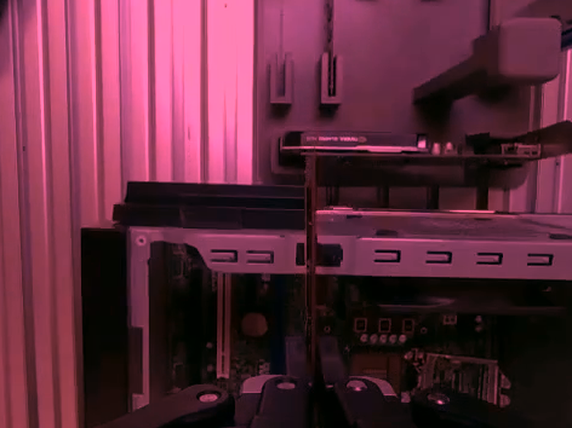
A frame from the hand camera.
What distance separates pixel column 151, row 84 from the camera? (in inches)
14.1 inches
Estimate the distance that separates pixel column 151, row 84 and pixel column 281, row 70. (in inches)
3.9 inches
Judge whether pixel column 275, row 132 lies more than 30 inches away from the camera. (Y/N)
N
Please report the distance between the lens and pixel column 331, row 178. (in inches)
14.5 inches
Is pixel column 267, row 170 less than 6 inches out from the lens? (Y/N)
N
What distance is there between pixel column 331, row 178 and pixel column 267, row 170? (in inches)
2.0 inches
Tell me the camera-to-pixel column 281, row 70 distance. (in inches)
13.8 inches
